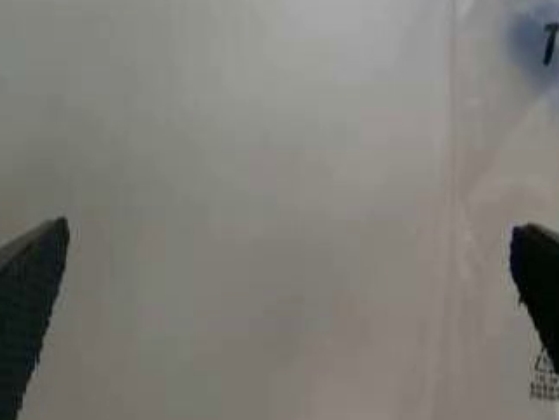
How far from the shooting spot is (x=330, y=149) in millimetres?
500

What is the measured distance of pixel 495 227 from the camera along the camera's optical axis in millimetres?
527

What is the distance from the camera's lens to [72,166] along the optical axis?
19.18 inches

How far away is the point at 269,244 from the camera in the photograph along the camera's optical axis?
0.52 metres

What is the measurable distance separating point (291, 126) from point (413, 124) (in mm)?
105

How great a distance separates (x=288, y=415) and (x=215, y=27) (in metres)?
0.29

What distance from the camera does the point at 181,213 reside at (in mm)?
503

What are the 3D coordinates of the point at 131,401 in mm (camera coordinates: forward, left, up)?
(543, 146, -141)

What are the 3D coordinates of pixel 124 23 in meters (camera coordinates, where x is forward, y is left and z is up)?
(0.463, 0.129, 0.115)

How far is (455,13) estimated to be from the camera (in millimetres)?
481

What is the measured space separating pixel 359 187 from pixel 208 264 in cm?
14.6

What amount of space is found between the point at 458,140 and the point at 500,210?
0.213 ft

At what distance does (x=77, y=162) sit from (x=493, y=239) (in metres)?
0.38

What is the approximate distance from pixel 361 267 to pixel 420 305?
6.5 cm

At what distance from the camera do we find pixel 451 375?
559 mm

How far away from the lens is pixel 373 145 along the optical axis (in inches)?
19.74

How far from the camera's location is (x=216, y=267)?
1.696 feet

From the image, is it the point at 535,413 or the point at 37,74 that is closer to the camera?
the point at 37,74

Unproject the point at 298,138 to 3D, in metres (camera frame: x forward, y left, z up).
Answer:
(0.496, -0.015, 0.046)
